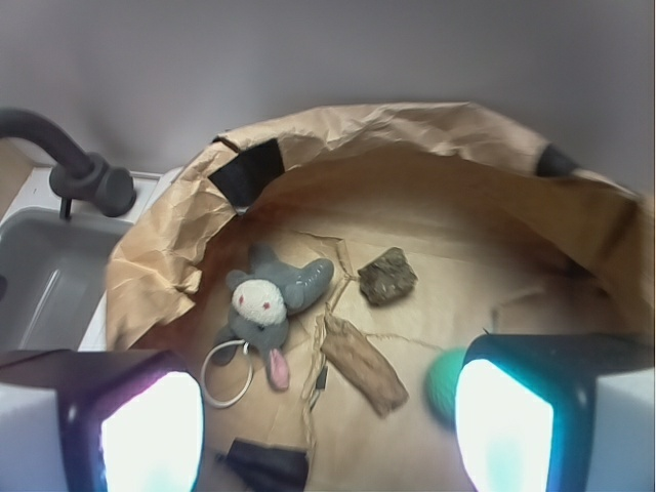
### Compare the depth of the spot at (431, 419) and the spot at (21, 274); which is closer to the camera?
The spot at (431, 419).

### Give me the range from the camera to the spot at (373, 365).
About 0.194 metres.

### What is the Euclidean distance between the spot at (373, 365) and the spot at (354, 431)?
About 0.041 metres.

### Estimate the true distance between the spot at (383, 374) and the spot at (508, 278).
About 0.106 metres.

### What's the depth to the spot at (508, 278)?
About 0.217 metres.

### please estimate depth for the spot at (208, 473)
About 0.193 metres.

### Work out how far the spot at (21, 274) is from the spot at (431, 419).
About 0.411 metres.

